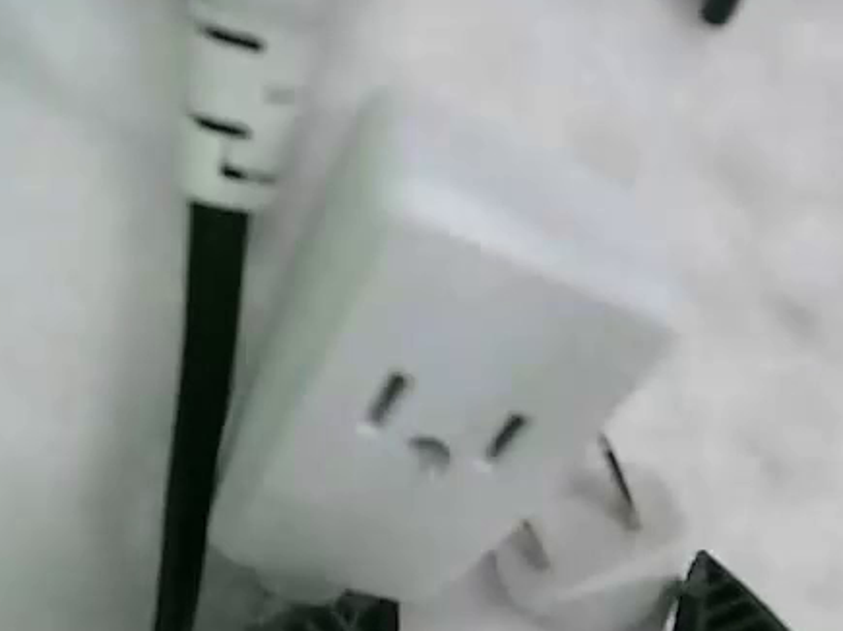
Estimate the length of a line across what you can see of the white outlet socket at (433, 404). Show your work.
Real size: about 5.4 cm
Edge pixels: (352, 589), (545, 154)
Apparent size = sqrt((545 - 352)^2 + (589 - 154)^2) = 476 px
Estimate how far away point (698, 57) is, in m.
0.089
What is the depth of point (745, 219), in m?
0.100
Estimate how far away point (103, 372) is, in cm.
9.4
